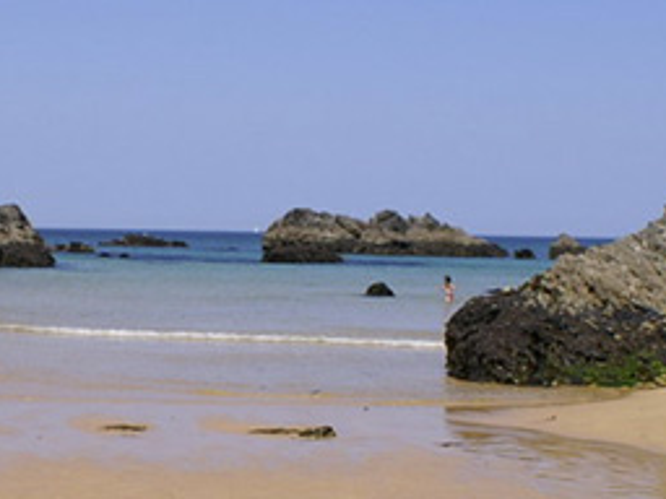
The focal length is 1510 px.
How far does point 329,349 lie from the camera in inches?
785

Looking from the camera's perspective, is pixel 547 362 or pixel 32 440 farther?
pixel 547 362

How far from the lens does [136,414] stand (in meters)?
11.2

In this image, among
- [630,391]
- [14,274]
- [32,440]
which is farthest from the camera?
[14,274]

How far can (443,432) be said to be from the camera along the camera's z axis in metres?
10.6

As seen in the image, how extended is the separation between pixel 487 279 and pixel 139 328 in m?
36.3

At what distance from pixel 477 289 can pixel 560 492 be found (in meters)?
39.8

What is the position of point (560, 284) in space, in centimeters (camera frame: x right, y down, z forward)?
(218, 34, 1518)

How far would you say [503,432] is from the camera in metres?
10.6

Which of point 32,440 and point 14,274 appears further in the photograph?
point 14,274

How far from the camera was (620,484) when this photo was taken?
8.42 metres

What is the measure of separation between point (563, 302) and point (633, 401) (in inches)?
110

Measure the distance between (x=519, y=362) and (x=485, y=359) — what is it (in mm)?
383

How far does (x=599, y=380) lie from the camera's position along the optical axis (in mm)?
13968

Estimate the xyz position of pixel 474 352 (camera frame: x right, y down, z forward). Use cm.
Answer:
(134, 99, 1490)

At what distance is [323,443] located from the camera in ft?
31.9

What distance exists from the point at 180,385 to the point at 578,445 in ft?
17.1

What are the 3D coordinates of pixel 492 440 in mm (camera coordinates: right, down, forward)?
(1028, 1255, 10136)

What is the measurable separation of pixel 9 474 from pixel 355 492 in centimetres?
187

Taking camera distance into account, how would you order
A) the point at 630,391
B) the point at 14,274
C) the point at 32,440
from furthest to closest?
the point at 14,274 → the point at 630,391 → the point at 32,440

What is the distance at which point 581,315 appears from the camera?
1471 centimetres

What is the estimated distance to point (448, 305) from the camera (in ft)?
112

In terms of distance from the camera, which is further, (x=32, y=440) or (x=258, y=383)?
(x=258, y=383)
